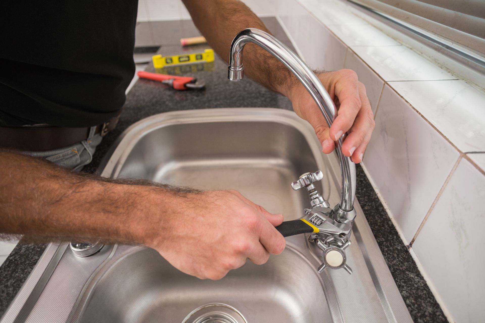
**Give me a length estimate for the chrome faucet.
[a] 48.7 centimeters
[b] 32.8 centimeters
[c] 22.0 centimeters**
b

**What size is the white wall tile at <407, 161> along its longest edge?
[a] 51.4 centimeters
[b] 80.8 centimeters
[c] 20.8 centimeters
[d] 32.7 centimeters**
c

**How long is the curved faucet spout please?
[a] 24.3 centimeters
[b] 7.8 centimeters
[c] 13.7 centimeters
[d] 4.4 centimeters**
a

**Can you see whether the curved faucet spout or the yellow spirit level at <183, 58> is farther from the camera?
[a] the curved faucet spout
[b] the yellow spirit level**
b

